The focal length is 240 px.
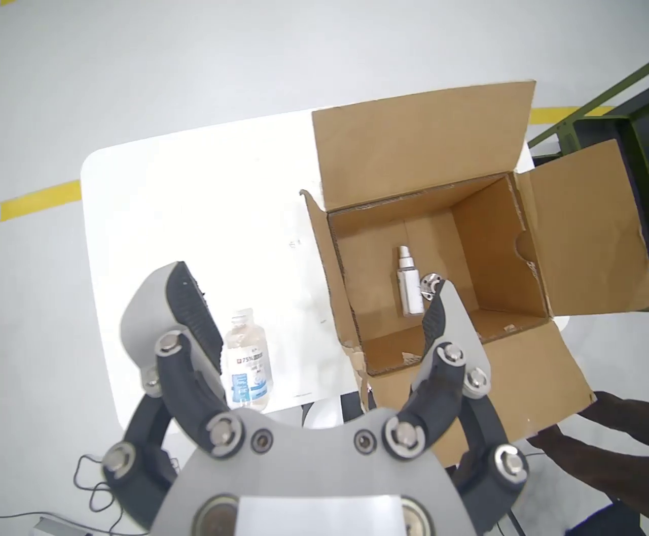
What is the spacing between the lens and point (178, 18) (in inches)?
35.41

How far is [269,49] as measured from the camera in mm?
945

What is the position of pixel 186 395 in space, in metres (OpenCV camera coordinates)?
(-0.038, 0.036, 0.069)

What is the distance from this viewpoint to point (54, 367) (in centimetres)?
93.0

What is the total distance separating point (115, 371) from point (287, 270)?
0.323 metres

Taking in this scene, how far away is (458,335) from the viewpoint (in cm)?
8.8

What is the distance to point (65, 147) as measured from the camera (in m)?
0.906

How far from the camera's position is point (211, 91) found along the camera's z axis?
93.1 centimetres

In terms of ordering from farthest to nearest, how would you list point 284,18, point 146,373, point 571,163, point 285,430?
point 284,18
point 571,163
point 146,373
point 285,430

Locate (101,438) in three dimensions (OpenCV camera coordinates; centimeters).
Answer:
(-90.4, 70.6, 93.9)

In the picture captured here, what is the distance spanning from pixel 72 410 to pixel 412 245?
1436mm

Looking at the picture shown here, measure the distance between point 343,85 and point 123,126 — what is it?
90.3 centimetres

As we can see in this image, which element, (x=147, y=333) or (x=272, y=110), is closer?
(x=147, y=333)

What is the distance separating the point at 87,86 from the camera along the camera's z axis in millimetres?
883

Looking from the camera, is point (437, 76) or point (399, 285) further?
point (437, 76)

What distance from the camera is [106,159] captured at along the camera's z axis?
1.154 ft

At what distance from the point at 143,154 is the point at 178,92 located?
82.5 cm

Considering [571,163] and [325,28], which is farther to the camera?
[325,28]

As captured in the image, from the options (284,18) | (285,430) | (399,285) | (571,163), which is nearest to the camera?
(285,430)

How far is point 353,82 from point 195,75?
0.643 meters

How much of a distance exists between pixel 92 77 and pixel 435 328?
1477mm

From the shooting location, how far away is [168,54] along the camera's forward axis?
0.908 metres

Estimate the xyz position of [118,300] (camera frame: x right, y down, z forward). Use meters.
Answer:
(-0.308, 0.047, 0.366)
